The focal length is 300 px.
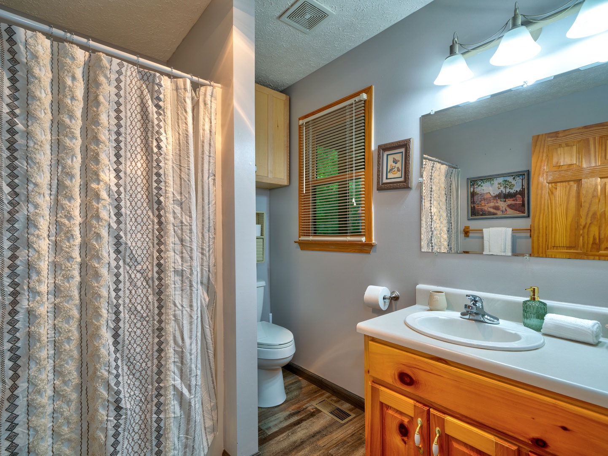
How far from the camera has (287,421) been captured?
6.23ft

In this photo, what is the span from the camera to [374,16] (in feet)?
5.75

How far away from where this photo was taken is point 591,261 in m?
1.18

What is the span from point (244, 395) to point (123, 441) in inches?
20.8

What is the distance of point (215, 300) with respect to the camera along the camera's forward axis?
1575mm

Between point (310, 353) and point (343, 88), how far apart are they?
2.07 m

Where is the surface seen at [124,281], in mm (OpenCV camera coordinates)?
(-776, 232, 1274)

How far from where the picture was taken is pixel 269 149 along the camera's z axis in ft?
8.11

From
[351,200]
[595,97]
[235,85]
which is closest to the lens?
[595,97]

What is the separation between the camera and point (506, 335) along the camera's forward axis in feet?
3.98

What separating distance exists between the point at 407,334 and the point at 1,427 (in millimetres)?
1503

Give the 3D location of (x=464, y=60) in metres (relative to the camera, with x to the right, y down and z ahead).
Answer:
(0.79, -0.83, 1.47)

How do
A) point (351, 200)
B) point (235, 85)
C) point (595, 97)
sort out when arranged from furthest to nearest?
point (351, 200)
point (235, 85)
point (595, 97)

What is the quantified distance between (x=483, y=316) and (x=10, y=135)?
199 centimetres

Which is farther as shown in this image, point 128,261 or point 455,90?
point 455,90

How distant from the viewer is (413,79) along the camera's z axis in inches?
68.3

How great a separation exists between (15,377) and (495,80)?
7.62ft

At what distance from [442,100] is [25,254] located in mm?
1992

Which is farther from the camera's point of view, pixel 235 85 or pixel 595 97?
pixel 235 85

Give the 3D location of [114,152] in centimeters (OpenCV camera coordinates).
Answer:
(-81, -32, 127)

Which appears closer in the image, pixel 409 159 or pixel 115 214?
pixel 115 214

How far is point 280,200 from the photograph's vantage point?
8.98 ft

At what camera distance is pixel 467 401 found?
101 cm
